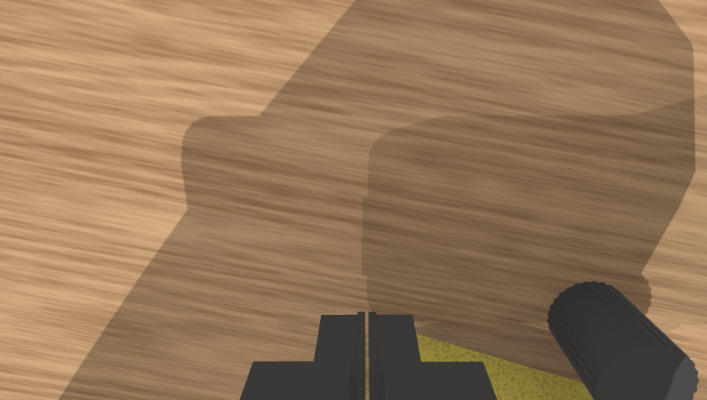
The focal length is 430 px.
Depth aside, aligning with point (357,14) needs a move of 0.3 centimeters left and 7.3 centimeters up.
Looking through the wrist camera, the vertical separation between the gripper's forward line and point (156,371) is 3.6 centimeters down.
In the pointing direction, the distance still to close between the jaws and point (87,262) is 2.9 centimeters.
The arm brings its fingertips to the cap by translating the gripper 5.9 centimeters right, 0.1 centimeters down and 0.2 centimeters back.
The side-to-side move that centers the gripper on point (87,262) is 8.5 centimeters left.
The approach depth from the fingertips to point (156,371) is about 2.8 centimeters.
